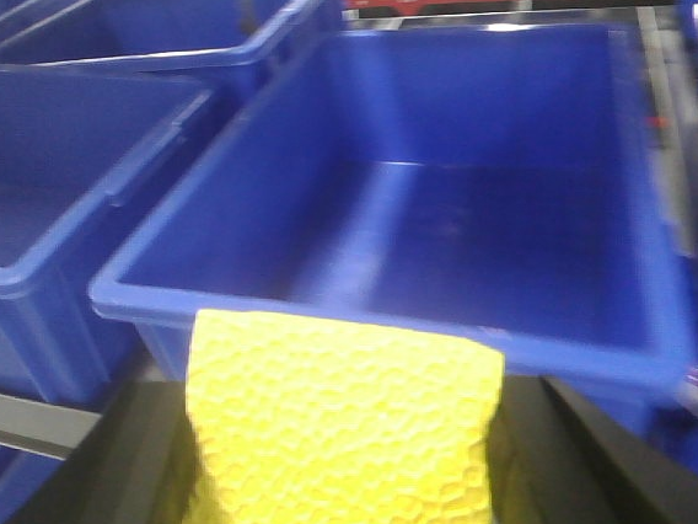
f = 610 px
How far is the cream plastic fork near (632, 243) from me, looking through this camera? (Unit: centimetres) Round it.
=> The camera can't see the cream plastic fork from here.
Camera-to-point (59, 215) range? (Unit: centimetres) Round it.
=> Roughly 74cm.
